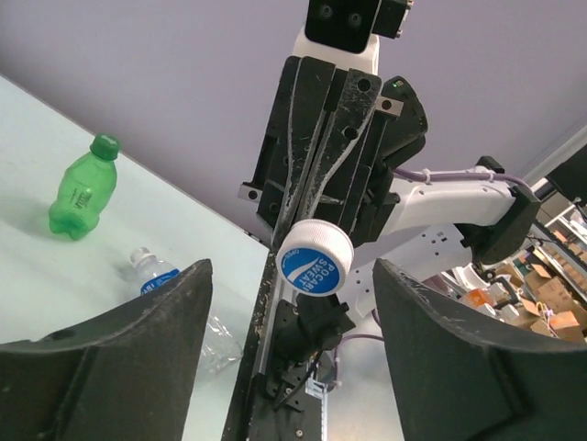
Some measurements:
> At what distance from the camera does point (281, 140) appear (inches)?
It's 8.8 in away.
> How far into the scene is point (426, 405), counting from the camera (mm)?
Somewhere near 87 mm.
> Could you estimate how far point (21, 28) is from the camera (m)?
Its depth is about 0.669 m.
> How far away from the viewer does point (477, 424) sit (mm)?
It's about 68 mm away.
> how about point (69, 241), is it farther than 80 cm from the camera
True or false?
False.
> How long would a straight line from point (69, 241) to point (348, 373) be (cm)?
About 50.6 cm.
